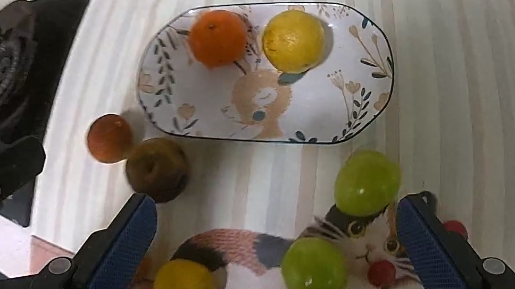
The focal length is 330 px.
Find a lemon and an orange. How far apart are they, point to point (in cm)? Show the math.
Lemon: pixel (293, 37), depth ≈ 30.1 cm
Orange: pixel (219, 33), depth ≈ 32.5 cm
Offset in the image plane ≈ 7.4 cm
Depth offset = 32.5 − 30.1 = 2.4 cm
Total distance = √(offset in the image plane² + depth offset²) = √(7.4² + 2.4²) = 7.8 cm
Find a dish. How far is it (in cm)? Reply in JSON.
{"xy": [246, 100], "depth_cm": 34.5}
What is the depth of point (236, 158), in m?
0.333
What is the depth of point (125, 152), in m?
0.334
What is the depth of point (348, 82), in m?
0.332
